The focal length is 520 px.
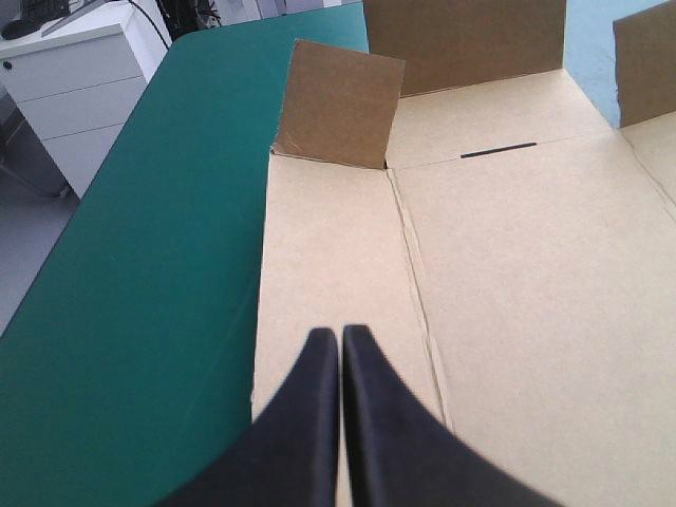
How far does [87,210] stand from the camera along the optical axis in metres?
0.462

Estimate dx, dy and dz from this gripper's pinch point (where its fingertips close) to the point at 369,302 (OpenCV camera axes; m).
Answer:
(0.020, 0.015, 0.204)

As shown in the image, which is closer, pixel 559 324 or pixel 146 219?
pixel 559 324

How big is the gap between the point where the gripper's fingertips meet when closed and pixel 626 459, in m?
0.194

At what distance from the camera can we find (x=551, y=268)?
320 millimetres

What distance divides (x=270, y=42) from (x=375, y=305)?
0.442 meters

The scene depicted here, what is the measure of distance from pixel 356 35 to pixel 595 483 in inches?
20.45

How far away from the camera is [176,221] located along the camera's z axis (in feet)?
1.405

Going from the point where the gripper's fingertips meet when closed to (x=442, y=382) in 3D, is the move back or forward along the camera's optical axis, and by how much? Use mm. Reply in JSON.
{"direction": "forward", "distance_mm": 162}

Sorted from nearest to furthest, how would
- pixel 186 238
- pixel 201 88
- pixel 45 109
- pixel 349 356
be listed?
pixel 349 356 → pixel 186 238 → pixel 201 88 → pixel 45 109

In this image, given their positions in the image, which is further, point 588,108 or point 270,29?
point 270,29

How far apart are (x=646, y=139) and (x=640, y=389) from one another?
0.676ft

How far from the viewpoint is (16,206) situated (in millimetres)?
2064

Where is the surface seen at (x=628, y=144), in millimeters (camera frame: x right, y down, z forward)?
(216, -61, 388)

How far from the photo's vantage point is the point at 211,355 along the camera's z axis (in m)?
0.326

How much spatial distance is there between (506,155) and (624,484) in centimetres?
23.9

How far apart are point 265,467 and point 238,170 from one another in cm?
41.2

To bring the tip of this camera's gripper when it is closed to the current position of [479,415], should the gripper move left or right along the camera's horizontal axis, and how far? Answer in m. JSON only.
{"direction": "right", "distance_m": 0.072}

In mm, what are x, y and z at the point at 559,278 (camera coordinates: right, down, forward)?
(135, 30, 315)

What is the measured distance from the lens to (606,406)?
0.259 meters

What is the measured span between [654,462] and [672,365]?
0.176 ft

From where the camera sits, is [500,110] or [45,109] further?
[45,109]

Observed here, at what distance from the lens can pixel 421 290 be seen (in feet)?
1.072

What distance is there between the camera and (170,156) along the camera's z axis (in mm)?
501

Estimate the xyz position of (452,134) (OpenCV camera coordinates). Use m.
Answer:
(0.098, -0.077, 0.433)

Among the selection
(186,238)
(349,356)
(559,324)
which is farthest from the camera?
(186,238)

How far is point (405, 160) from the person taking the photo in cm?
42.1
